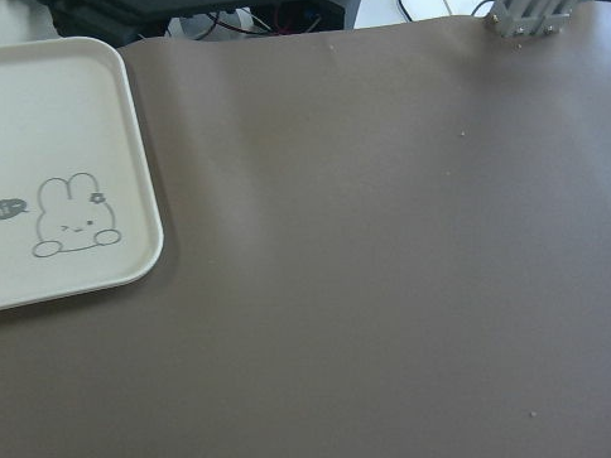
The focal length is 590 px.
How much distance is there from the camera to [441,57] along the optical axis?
1.791ft

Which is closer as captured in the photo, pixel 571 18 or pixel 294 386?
pixel 294 386

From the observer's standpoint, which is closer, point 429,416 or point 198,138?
point 429,416

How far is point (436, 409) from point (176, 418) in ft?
0.577

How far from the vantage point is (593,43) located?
58.3cm

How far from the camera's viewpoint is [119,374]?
382mm

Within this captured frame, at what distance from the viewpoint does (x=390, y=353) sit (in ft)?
1.360

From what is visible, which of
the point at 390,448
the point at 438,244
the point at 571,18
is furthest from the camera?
the point at 571,18

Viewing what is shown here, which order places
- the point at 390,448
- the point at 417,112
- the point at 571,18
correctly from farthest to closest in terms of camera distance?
the point at 571,18, the point at 417,112, the point at 390,448

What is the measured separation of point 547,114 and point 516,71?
0.168 ft

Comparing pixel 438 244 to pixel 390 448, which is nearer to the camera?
pixel 390 448

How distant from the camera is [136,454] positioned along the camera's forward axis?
362mm

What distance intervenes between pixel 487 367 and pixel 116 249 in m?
0.280

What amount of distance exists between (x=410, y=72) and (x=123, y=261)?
301 mm

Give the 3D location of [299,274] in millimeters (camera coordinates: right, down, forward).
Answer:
(-4, 34, 432)

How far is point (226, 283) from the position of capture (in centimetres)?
42.1

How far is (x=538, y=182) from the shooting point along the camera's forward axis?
1.641 feet

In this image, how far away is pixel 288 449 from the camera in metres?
0.376

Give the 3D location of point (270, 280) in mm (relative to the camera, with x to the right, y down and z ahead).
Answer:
(-25, 38, 426)

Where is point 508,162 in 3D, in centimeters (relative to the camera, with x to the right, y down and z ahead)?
(17.3, -5.7, 50.5)

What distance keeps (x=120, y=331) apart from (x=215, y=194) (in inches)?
4.88

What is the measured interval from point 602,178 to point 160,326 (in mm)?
390

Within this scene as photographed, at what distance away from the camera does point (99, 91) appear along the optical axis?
47.6 cm
